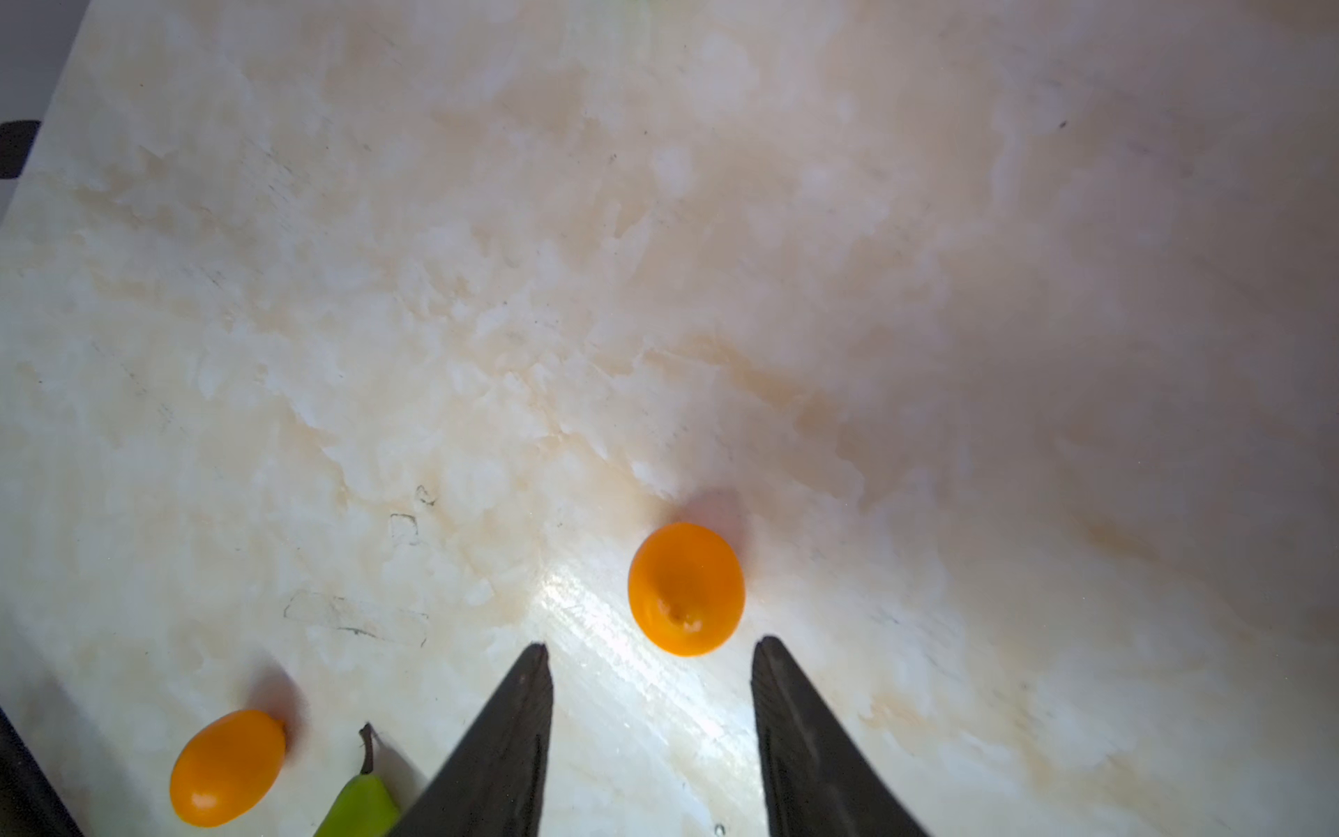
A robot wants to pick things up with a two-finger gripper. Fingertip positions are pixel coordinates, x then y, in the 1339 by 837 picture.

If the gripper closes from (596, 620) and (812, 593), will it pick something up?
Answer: Yes

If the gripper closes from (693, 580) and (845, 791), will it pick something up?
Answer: No

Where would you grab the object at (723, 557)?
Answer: [[617, 522], [778, 629]]

